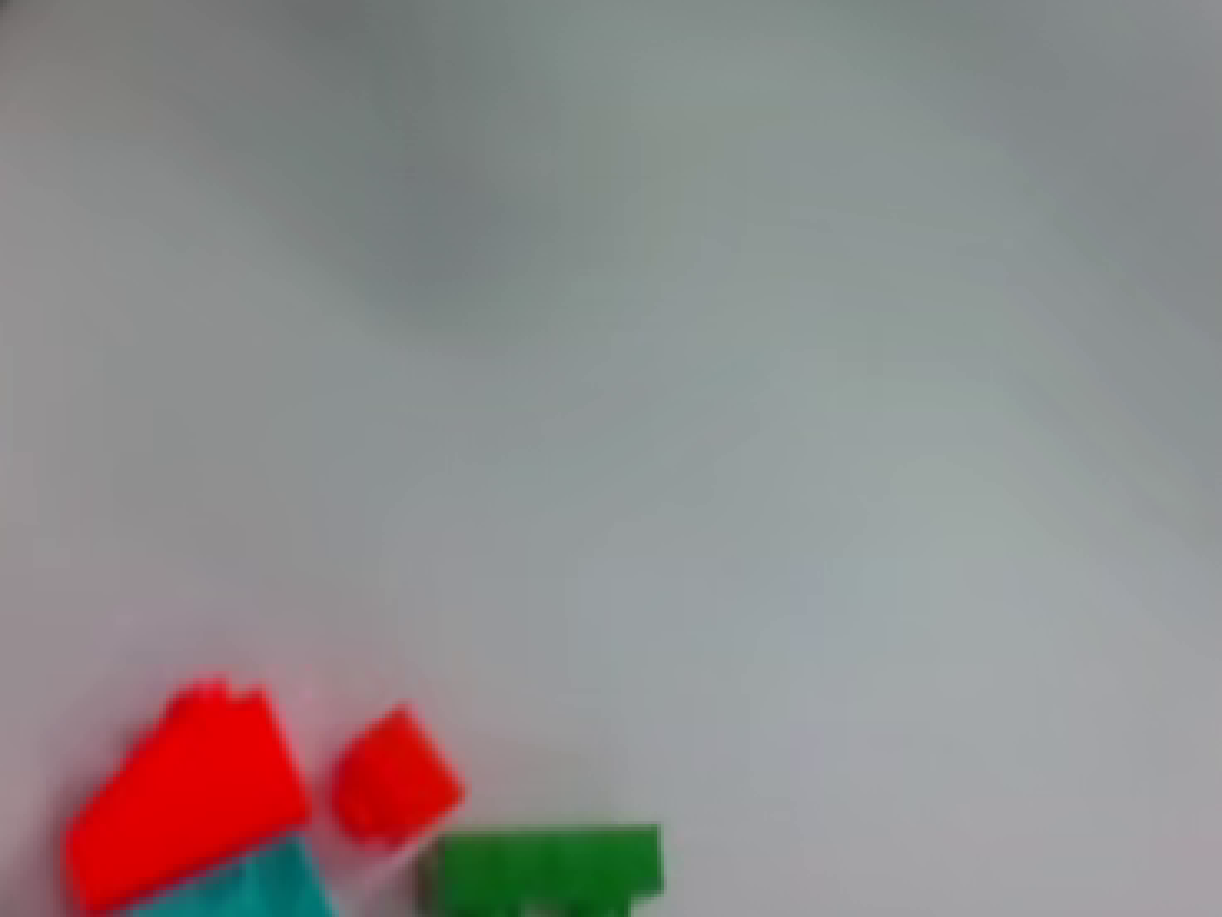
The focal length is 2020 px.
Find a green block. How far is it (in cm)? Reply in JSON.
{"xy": [486, 875], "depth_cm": 27.6}
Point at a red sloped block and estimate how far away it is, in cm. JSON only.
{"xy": [204, 789], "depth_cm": 27.1}
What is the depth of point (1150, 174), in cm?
37.8
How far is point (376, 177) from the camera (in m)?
0.334
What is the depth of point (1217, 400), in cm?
35.9
